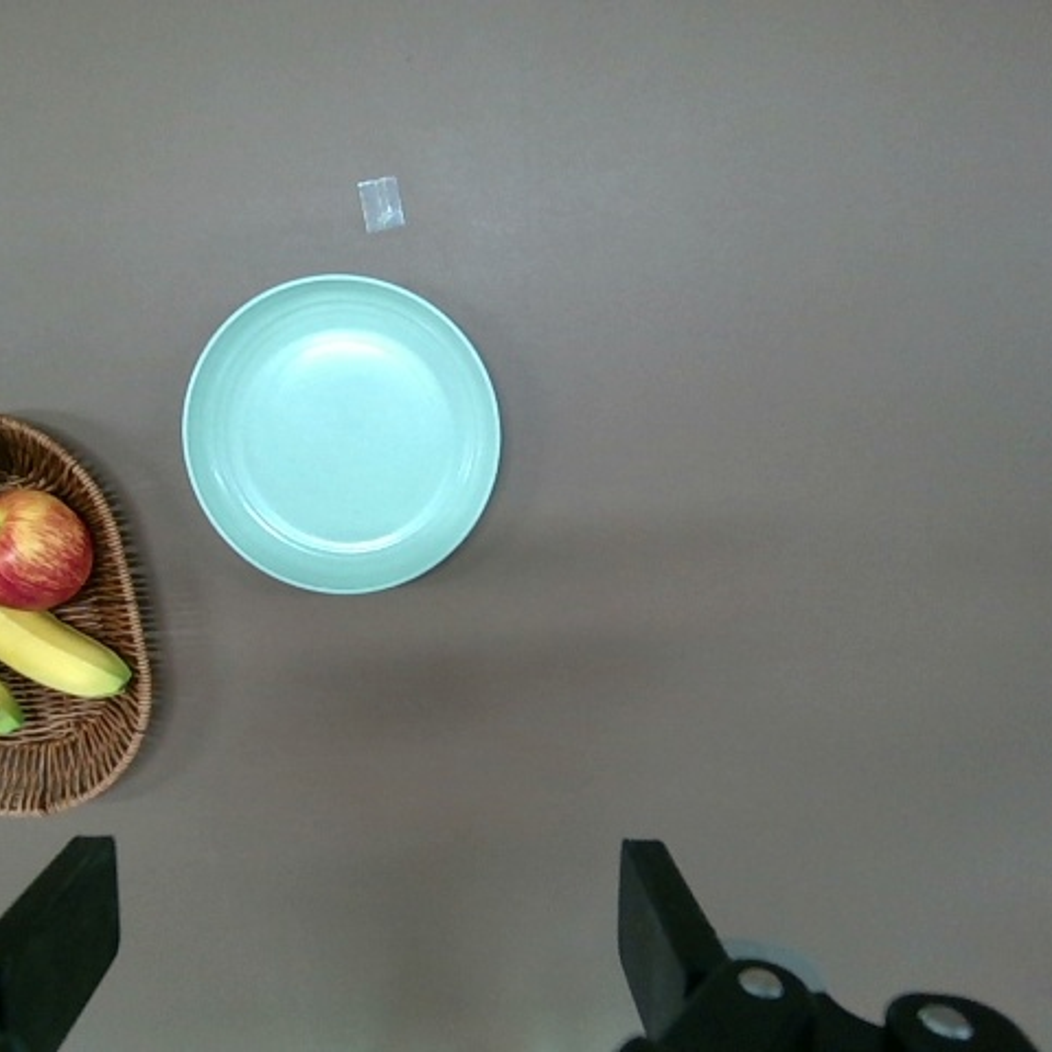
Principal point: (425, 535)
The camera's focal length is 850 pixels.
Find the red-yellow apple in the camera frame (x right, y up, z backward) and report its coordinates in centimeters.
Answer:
(-23.7, -0.7, -50.3)
